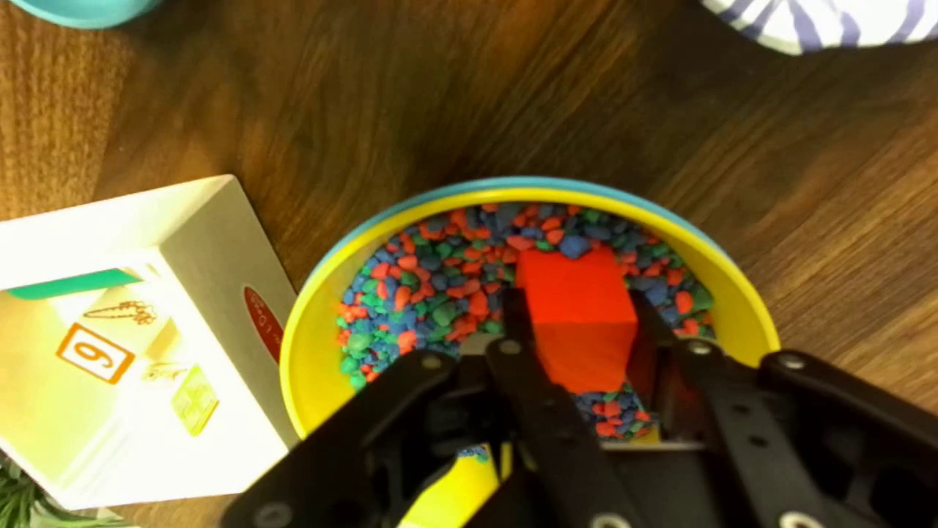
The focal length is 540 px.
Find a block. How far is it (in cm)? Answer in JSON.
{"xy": [581, 309], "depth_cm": 15.4}
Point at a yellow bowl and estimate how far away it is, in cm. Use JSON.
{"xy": [314, 383], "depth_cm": 21.1}
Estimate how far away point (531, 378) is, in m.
0.108
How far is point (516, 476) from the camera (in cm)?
8.9
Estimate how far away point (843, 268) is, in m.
0.240
